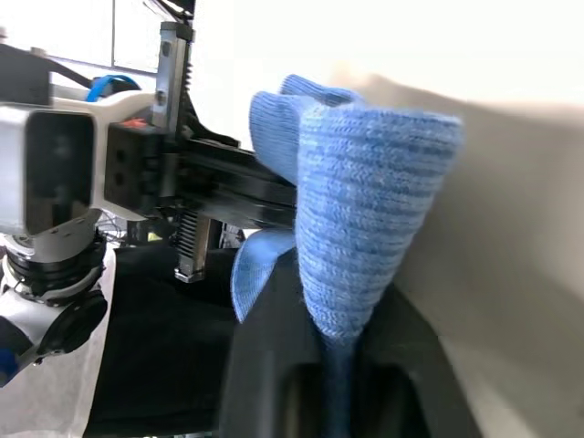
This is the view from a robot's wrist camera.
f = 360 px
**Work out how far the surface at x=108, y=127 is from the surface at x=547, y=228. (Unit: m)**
Around 0.152 m.

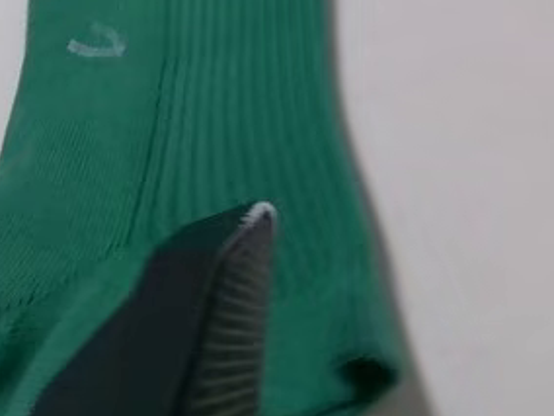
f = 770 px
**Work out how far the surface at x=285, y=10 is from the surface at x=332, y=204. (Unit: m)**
Around 0.053 m.

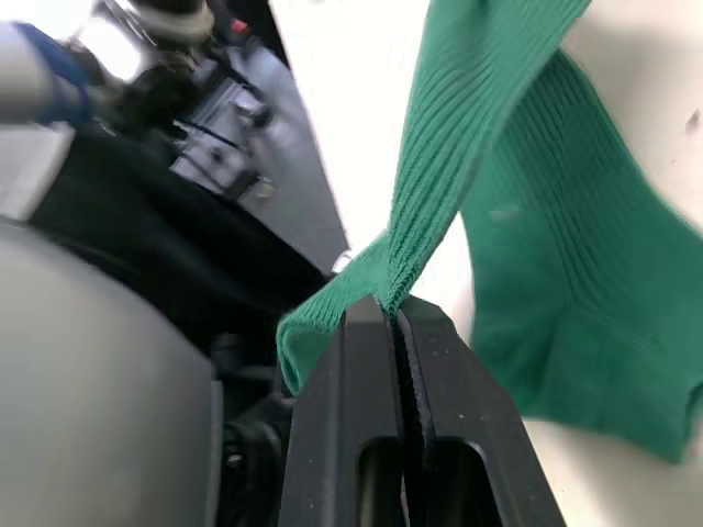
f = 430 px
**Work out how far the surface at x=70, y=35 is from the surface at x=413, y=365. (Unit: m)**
Around 0.359 m.

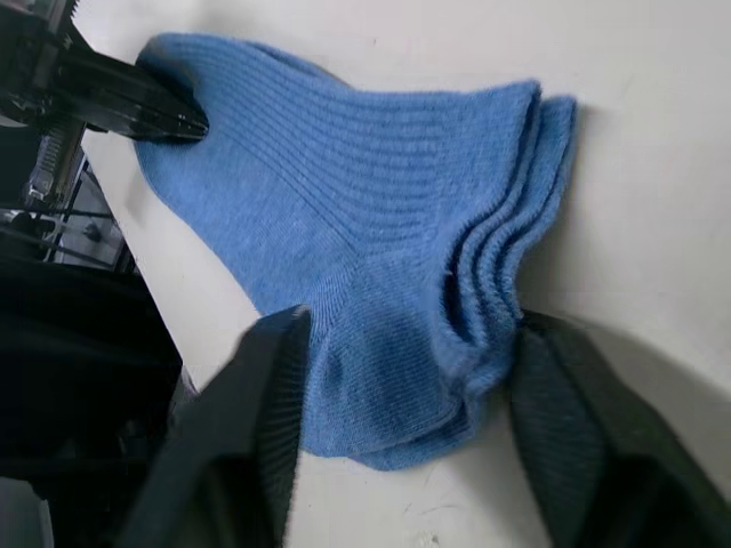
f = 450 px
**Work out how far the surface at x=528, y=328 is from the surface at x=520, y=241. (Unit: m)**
Around 0.017 m.

